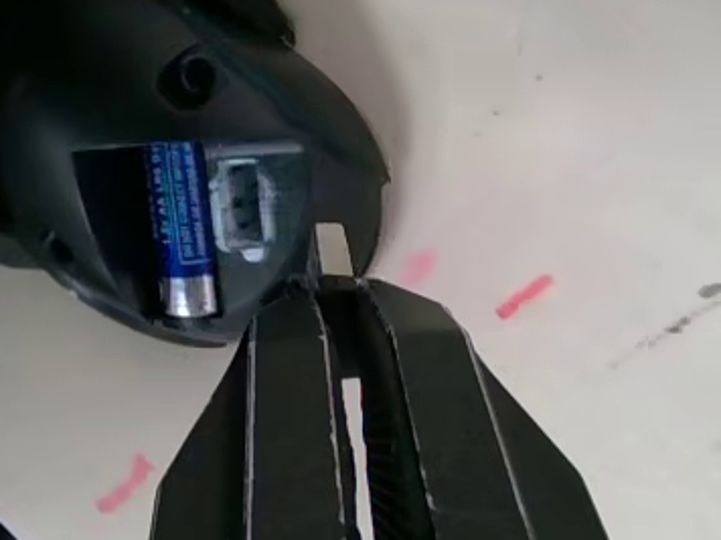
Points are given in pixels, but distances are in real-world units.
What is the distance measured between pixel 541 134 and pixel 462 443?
0.091 meters

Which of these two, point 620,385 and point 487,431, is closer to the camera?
point 487,431

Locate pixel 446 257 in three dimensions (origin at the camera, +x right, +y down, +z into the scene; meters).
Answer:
(0.016, -0.002, 0.157)

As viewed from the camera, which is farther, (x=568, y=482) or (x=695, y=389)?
(x=695, y=389)

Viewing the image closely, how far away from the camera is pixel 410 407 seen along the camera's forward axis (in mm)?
70

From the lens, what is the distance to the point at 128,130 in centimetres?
13.0

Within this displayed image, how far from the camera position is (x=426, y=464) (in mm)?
66

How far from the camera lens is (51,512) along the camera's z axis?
0.644 ft

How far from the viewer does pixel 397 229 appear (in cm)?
15.8

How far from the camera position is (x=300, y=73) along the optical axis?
14.3 centimetres

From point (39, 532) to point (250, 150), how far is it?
0.128 meters

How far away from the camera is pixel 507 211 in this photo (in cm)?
15.2

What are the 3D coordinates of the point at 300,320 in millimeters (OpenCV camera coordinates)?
(-6, 5, 82)

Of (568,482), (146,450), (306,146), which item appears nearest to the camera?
(568,482)

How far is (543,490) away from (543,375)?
96 millimetres

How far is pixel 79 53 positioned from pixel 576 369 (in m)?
0.109

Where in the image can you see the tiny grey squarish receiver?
[331,249]

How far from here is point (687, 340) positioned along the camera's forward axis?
153 mm
